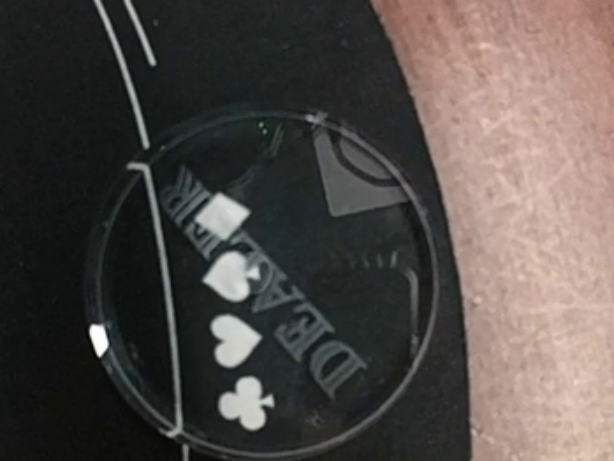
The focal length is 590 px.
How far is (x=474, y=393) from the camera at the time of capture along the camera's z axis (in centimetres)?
10.0

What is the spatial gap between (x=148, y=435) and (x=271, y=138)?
5.8 cm

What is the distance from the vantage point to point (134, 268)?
102 millimetres

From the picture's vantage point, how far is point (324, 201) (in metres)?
0.100

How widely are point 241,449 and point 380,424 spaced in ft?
0.079

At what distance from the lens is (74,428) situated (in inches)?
4.03

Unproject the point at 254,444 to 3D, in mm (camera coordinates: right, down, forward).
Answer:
(-9, 36, 96)

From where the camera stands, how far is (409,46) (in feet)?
0.361

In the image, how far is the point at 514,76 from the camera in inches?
4.22

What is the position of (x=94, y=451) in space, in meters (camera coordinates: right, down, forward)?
(-0.040, 0.042, 0.101)

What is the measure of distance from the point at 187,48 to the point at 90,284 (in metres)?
0.049

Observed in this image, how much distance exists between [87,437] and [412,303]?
6.5 cm

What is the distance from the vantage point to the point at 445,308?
0.100 meters

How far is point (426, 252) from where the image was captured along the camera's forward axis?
0.321 feet

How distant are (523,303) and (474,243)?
0.046 ft

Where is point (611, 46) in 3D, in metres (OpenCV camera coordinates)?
(0.062, -0.037, 0.106)

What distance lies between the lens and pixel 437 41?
0.360ft
